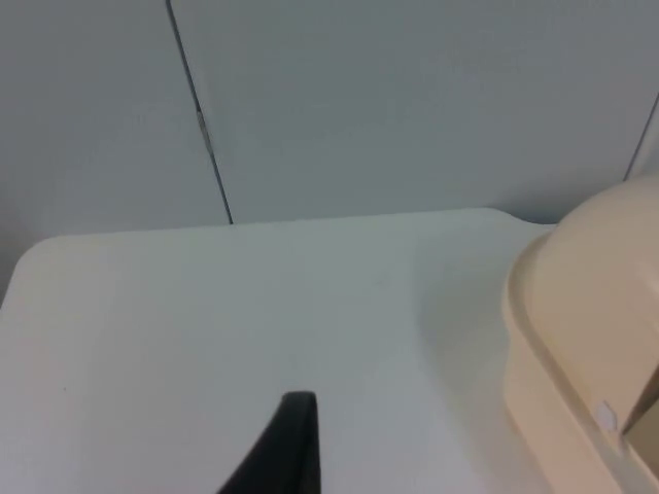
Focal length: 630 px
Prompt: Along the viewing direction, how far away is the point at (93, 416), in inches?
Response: 20.5 inches

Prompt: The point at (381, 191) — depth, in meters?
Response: 0.623 meters

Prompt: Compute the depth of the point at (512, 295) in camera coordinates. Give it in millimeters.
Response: 423 millimeters

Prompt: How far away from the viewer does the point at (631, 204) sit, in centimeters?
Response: 34.9 centimeters

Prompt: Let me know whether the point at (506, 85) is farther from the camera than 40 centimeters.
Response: yes

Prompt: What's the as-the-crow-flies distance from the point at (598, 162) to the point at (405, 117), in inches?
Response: 7.9 inches

